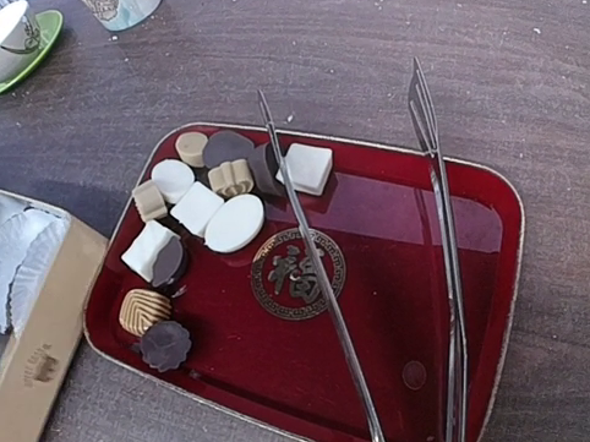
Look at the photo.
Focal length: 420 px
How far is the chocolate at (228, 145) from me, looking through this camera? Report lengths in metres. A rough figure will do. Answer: 0.26 metres
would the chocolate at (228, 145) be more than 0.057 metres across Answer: no
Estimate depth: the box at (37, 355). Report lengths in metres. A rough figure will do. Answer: 0.23 metres
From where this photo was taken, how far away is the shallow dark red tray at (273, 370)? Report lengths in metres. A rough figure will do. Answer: 0.22 metres
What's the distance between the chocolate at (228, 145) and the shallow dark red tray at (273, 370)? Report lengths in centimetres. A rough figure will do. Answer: 14 centimetres
